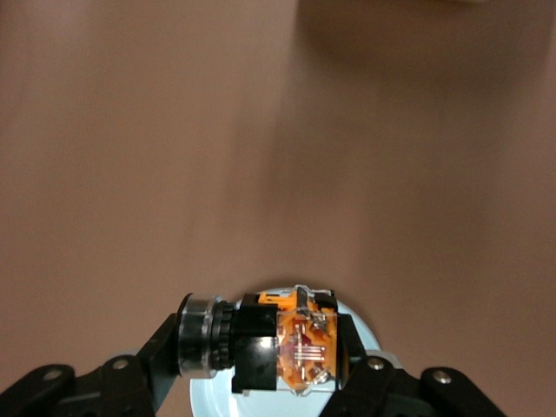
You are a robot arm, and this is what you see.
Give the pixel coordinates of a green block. not found
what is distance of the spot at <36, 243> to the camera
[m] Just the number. 0.335
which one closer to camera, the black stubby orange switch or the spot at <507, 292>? black stubby orange switch
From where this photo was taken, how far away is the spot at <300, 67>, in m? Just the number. 0.336
